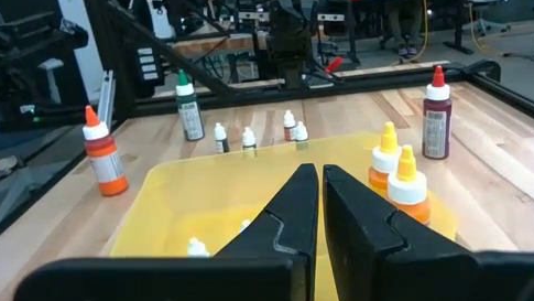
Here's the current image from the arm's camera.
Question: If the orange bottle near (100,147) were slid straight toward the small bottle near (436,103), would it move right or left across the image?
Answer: right

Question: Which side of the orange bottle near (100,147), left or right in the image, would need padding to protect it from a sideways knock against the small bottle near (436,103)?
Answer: right

